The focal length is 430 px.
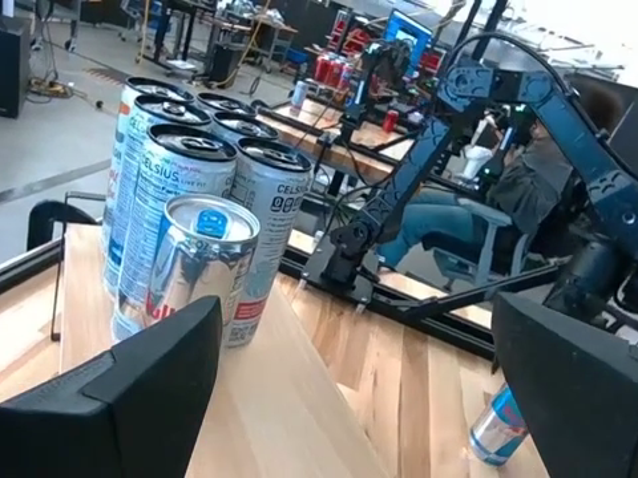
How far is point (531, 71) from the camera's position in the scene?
51.8 centimetres

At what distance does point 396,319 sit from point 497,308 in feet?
2.186

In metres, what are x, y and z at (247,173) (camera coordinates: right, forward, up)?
(-0.045, 0.276, 0.042)

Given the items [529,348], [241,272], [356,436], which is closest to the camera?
[529,348]

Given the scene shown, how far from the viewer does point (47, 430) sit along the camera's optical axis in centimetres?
4.7

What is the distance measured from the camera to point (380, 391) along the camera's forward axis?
1.914ft

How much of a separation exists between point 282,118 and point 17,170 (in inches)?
69.42

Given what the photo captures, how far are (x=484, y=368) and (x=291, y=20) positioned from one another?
5.233 meters

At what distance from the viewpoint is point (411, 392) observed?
0.601 m

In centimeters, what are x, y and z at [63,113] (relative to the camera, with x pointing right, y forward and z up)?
(-213.4, 356.0, 104.9)

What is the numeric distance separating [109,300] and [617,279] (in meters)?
0.545

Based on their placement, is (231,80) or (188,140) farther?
(231,80)

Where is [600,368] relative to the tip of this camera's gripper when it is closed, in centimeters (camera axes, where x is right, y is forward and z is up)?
(3.6, -4.0, -0.1)

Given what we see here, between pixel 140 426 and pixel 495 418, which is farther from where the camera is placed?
pixel 495 418

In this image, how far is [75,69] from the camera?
15.355ft

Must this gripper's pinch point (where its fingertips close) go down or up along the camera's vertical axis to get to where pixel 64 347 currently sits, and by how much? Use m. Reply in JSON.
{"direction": "down", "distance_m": 0.055}

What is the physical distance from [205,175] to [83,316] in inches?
6.48

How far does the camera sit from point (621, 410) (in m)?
0.066

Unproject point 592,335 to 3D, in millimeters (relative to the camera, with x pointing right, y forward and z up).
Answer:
(51, 79, -18)

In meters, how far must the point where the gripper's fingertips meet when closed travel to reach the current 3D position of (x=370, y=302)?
0.644

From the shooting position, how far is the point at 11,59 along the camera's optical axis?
3.021 meters

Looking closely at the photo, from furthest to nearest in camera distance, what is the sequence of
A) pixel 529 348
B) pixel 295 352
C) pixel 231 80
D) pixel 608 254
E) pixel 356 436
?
pixel 231 80 → pixel 608 254 → pixel 295 352 → pixel 356 436 → pixel 529 348

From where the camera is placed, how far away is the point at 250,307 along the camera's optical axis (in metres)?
0.322

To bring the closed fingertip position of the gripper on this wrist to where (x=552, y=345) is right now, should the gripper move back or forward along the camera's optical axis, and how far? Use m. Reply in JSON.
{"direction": "back", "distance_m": 0.028}

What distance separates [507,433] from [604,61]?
5.211 metres

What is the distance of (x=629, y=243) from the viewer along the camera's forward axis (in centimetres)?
49.2

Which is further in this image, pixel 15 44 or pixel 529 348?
pixel 15 44
